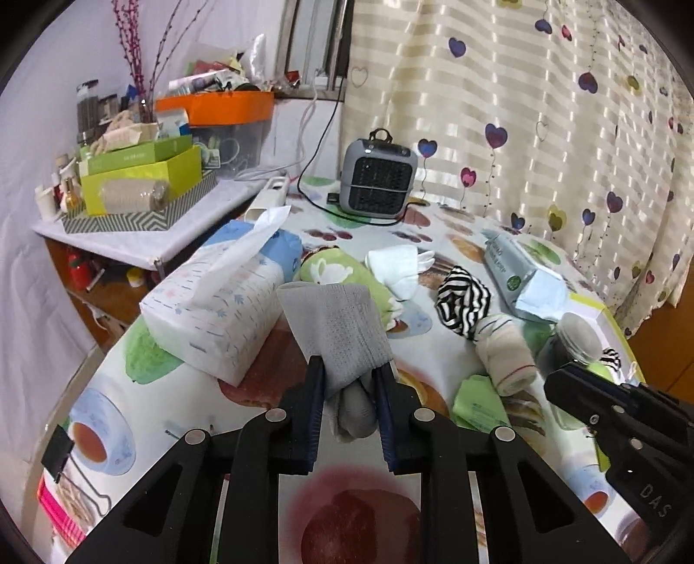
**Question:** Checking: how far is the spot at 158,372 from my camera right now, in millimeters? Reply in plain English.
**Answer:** The estimated depth of the spot at 158,372 from the camera is 178 mm.

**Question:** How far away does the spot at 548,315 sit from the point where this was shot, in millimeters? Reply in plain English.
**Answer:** Looking through the camera, the spot at 548,315 is about 265 mm away.

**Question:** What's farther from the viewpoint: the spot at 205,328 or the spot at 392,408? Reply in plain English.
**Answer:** Measured from the camera, the farther of the spot at 205,328 and the spot at 392,408 is the spot at 205,328.

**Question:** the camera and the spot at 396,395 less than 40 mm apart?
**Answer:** nope

